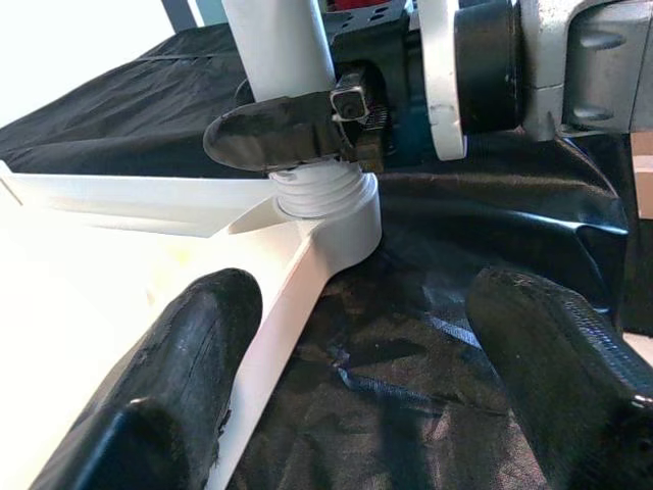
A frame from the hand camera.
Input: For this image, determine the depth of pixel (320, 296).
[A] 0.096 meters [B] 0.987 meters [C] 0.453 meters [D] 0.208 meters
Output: D
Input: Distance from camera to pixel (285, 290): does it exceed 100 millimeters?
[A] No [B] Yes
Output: B
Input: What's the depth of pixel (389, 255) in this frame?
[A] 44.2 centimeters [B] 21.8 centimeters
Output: B
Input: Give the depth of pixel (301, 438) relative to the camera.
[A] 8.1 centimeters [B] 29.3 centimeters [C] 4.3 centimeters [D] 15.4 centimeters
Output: D
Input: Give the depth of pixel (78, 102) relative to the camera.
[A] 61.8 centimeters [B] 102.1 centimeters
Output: A
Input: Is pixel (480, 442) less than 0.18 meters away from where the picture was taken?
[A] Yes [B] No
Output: A
